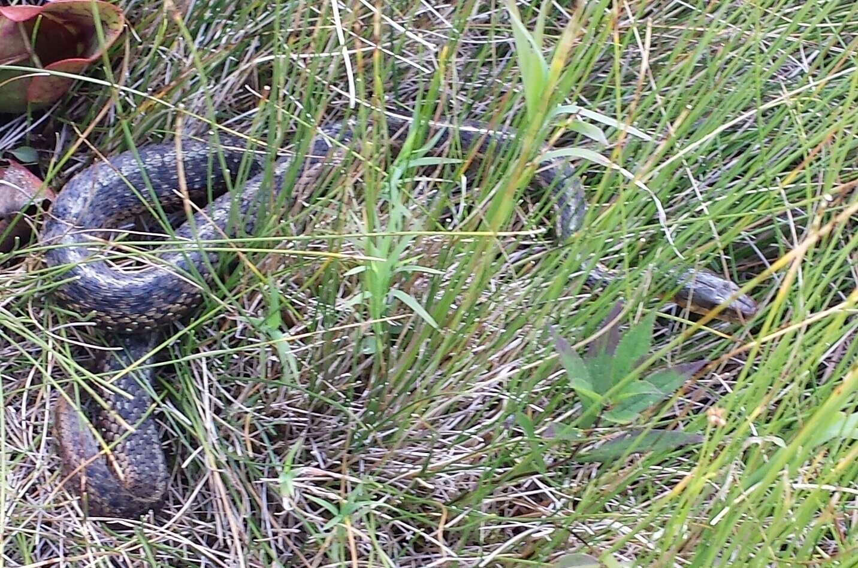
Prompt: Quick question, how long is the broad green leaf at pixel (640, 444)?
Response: 44 millimeters

